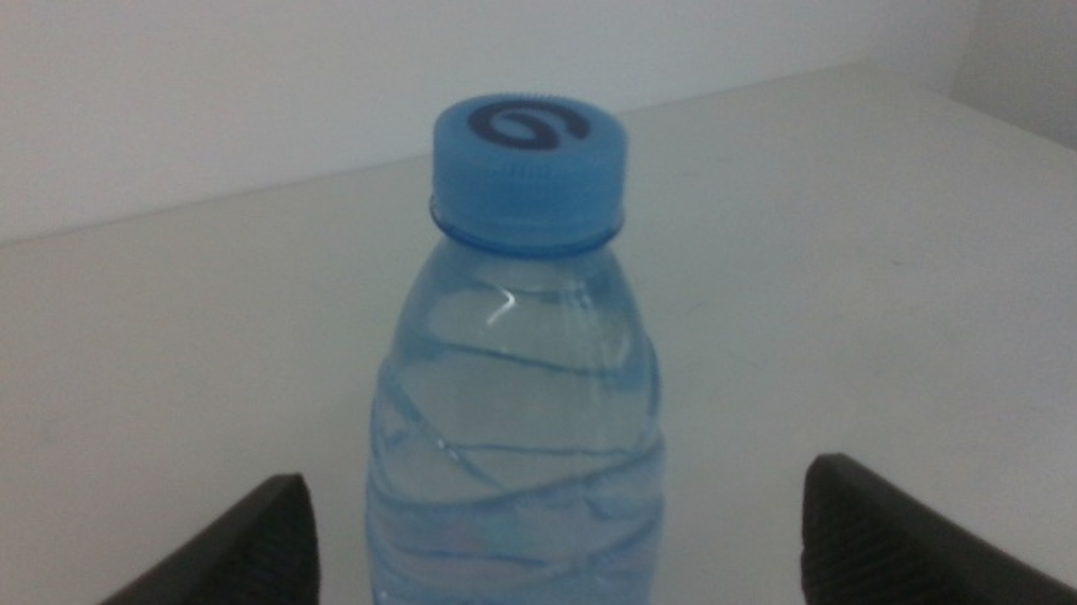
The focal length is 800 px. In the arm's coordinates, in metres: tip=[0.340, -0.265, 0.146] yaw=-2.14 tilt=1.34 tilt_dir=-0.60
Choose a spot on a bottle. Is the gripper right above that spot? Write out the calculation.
Bottle: pixel (515, 501)
Where the gripper would land: below the image
Offset right in the image ≈ -0.001 m
Offset up in the image ≈ 0.117 m
Image right, in the arm's axes = (cos(yaw), sin(yaw)) = (cos(-2.14), sin(-2.14)) = (-0.539, -0.842)
Image up, in the arm's axes = (-sin(yaw), cos(yaw)) = (0.842, -0.539)
Move = offset right * image right + offset up * image up = -0.001 * (-0.539, -0.842) + 0.117 * (0.842, -0.539) = (0.099, -0.062) m
New position = tip + move = (0.340, -0.265) + (0.099, -0.062) = (0.439, -0.327) m
Distance to move = sqrt(0.099^2 + (-0.062)^2) = 0.117 m
Lined up (within 0.02 m)? 0.117 >= 0.02, so no
